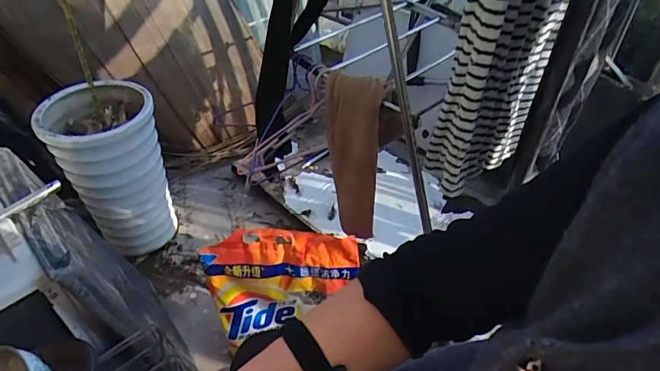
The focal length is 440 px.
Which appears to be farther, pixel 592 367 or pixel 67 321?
pixel 67 321

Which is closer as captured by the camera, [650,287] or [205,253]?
[650,287]

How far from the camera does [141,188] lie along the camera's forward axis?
121.4 centimetres

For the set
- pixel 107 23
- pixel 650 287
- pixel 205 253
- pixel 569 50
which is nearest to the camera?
pixel 650 287

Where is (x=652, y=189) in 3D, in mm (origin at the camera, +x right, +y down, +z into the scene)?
(146, 2, 200)

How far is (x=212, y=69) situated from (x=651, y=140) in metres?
1.46

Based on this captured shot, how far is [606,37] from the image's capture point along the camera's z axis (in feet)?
2.20

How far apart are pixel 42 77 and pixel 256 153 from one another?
811 mm

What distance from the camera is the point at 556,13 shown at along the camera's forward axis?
2.540ft

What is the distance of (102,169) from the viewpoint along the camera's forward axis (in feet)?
3.64

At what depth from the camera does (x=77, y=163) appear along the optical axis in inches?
42.12

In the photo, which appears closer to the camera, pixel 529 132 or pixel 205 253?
pixel 529 132

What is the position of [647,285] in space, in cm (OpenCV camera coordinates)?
(13.7, 4.3, 19.1)

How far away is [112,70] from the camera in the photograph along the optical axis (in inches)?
52.49

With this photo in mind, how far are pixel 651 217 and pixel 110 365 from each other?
738 millimetres

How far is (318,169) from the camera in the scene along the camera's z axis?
1636 millimetres

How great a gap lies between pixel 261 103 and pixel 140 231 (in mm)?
534

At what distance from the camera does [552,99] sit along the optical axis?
643 mm

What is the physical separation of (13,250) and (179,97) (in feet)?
3.02

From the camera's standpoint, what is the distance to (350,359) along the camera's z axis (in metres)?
0.36

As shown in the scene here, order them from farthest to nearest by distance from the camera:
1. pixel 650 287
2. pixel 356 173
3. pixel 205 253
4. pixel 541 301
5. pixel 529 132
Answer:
pixel 356 173, pixel 205 253, pixel 529 132, pixel 541 301, pixel 650 287

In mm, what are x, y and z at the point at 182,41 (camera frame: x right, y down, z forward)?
(-464, -455, 1397)

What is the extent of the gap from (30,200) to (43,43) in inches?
30.57
